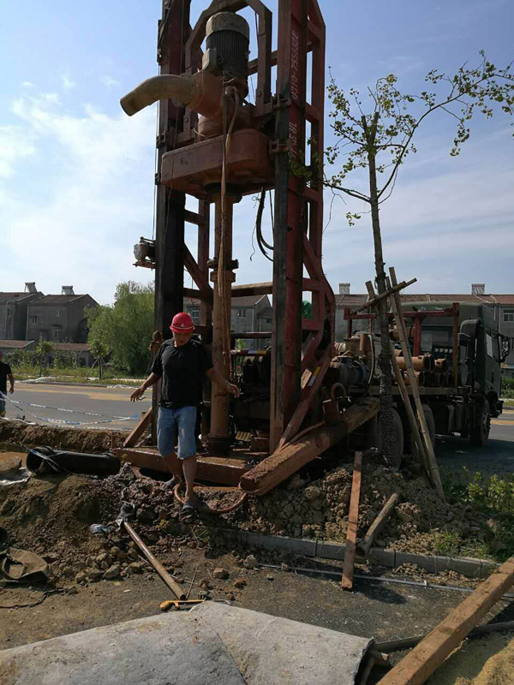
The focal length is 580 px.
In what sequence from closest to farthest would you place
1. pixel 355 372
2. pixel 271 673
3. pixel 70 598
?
pixel 271 673, pixel 70 598, pixel 355 372

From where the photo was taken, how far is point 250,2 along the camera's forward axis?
693 cm

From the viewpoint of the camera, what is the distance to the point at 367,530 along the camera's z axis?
5008 millimetres

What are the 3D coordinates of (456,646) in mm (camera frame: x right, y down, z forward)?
(1133, 1727, 3283)

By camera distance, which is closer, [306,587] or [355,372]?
[306,587]

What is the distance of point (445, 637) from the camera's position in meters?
3.18

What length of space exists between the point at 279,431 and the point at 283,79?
12.8 ft

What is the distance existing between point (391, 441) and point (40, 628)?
4.25 m

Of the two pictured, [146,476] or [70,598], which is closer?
[70,598]

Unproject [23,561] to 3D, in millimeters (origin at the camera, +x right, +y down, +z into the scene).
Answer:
(-1766, 1656, 4367)

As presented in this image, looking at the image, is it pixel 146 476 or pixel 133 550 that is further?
pixel 146 476

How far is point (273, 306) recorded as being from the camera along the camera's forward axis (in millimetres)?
6242

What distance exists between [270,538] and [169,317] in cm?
344

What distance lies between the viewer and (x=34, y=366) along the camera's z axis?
5400 cm

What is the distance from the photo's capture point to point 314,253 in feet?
22.6

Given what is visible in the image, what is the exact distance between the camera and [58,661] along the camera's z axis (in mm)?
2695

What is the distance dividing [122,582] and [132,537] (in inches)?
27.2

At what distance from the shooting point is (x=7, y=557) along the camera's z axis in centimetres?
441

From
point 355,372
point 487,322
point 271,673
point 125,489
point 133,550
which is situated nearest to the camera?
point 271,673

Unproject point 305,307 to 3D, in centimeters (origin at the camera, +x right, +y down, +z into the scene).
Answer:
(62, -44, 735)

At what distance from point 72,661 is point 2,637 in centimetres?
93

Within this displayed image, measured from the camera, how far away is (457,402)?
1141cm

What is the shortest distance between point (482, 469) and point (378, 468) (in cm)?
454
